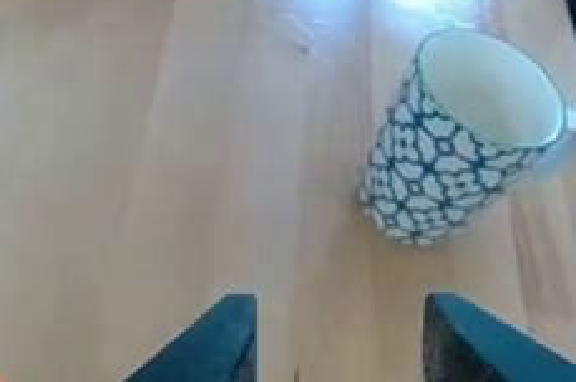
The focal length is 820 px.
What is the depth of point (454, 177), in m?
0.42
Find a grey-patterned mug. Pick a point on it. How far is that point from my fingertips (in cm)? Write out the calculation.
Where the fingertips would meet: at (336, 324), depth: about 11.0 cm
Grey-patterned mug: at (519, 134), depth: about 43.4 cm
Ahead = object depth - fingertip depth = 43.4 - 11.0 = 32.4 cm
Right of the fingertips: about 12.8 cm
Down from the fingertips: about -4.4 cm
Distance = sqrt(ahead^2 + right^2 + down^2) = sqrt(32.4^2 + 12.8^2 + (-4.4)^2) = 35.1 cm
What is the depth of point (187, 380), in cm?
7.7
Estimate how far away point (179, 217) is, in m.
0.44
